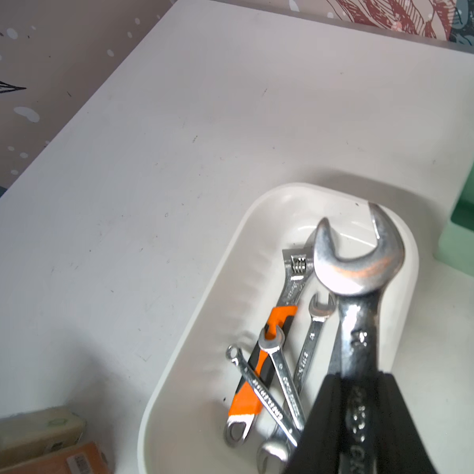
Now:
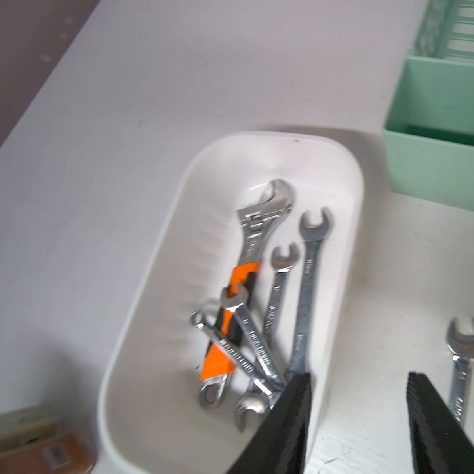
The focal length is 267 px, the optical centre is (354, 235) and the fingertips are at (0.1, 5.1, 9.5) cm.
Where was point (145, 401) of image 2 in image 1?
[179, 433]
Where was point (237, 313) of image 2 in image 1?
[273, 356]
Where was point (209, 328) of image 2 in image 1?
[243, 365]
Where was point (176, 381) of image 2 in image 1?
[204, 412]
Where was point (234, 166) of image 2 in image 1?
[290, 209]
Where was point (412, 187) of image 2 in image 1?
[457, 262]
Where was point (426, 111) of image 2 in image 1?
out of view
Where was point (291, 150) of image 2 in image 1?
[349, 209]
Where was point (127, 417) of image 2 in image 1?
[162, 447]
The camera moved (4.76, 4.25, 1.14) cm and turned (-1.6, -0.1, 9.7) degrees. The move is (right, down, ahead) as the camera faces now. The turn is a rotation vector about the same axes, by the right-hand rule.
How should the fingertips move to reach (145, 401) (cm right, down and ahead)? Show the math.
Match in image 1: (179, 433)
Lens distortion: small
With the camera's turn undone = (179, 433) rotated by (1.6, 0.1, -9.7) degrees = (218, 447)
Shift in x = 218 − 145 = 73 px
Pixels from centre = 218 − 354 = -136 px
Depth = (focal length × move right − pixels from centre × move ahead) ÷ shift = (267 × 4.76 − (-136) × 1.14) ÷ 73 = (1270.92 − (-155.04)) ÷ 73 = 1425.96 ÷ 73 = 19.5 cm
Right of the camera ≈ -15.3 cm
Down from the camera ≈ 11.3 cm
From the fingertips = (right, down, depth) − fingertips = (-15.3, 11.3, 19.5) − (0.1, 5.1, 9.5) = (-15.4, 6.2, 10.0) cm
If I closed now, would that point be between the fingertips? no
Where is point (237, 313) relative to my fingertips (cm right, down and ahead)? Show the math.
Match in image 1: (273, 356)
Lens distortion: small
With the camera's turn undone = (273, 356) rotated by (1.6, 0.1, -9.7) degrees = (295, 359)
Shift in x = 295 − 237 = 58 px
Pixels from centre = 295 − 354 = -59 px
Depth = (focal length × move right − pixels from centre × move ahead) ÷ shift = (267 × 4.76 − (-59) × 1.14) ÷ 58 = (1270.92 − (-67.26)) ÷ 58 = 1338.18 ÷ 58 = 23.1 cm
Right of the camera ≈ -10.2 cm
Down from the camera ≈ 6.3 cm
From the fingertips = (right, down, depth) − fingertips = (-10.2, 6.3, 23.1) − (0.1, 5.1, 9.5) = (-10.3, 1.2, 13.6) cm
If I closed now, would that point be between the fingertips? no
